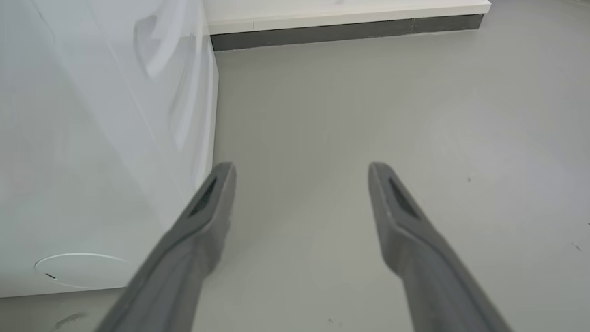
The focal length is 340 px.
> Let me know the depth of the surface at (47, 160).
24.1 cm
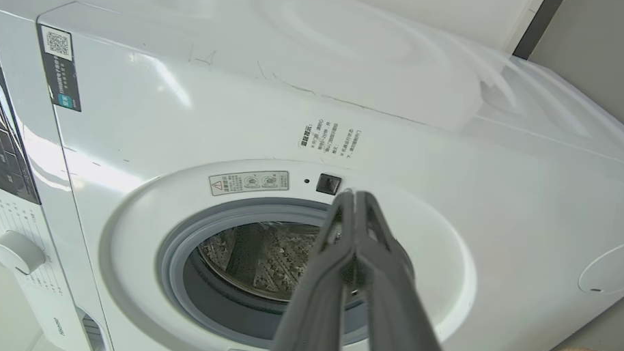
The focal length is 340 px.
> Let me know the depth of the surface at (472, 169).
30.0 cm
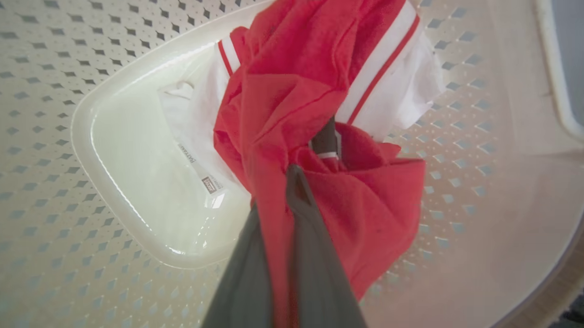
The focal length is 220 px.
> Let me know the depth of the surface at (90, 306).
13.4 cm
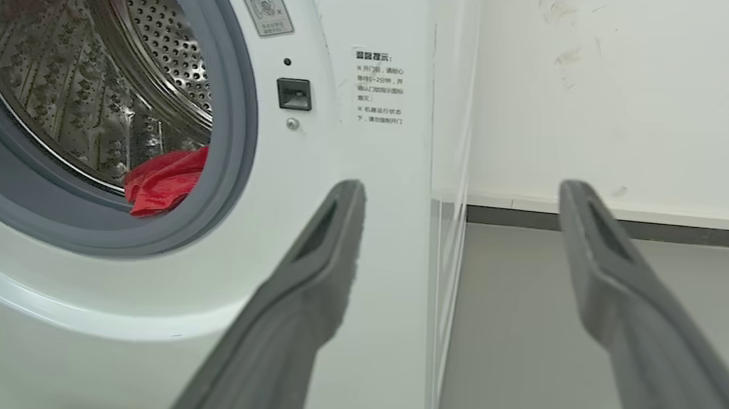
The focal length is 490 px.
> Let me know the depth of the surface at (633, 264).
8.1 cm
